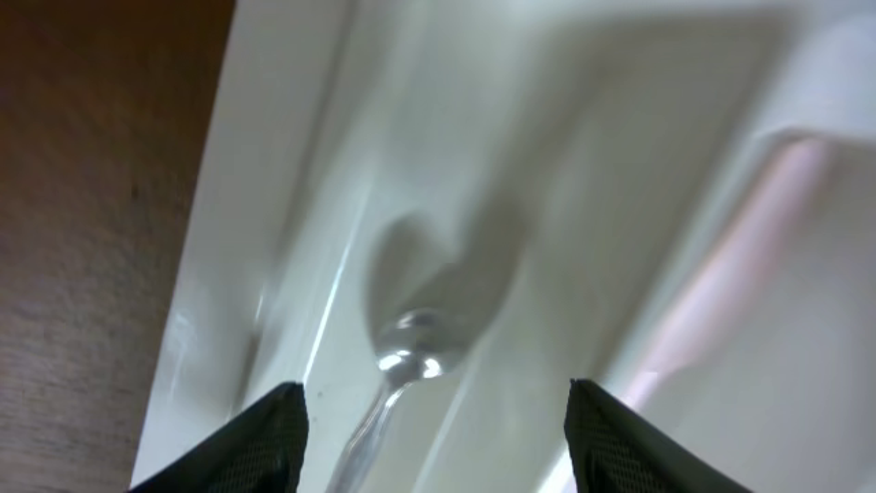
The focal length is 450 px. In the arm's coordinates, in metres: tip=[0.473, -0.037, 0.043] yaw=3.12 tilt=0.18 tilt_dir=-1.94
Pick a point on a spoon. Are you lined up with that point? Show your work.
Spoon: pixel (420, 347)
Spot straight below the gripper: (427, 312)
Offset right in the picture ≈ -0.003 m
Offset up in the picture ≈ -0.013 m
Picture right, in the arm's axes = (cos(yaw), sin(yaw)) = (cos(3.12), sin(3.12)) = (-1.000, 0.022)
Picture up, in the arm's axes = (-sin(yaw), cos(yaw)) = (-0.022, -1.000)
Move = offset right * picture right + offset up * picture up = -0.003 * (-1.000, 0.022) + (-0.013) * (-0.022, -1.000) = (0.003, 0.013) m
Goal = tip + move = (0.473, -0.037) + (0.003, 0.013) = (0.476, -0.024) m
Length of the move = sqrt(0.003^2 + 0.013^2) = 0.013 m
Lined up (within 0.02 m)? 0.013 < 0.02, so yes
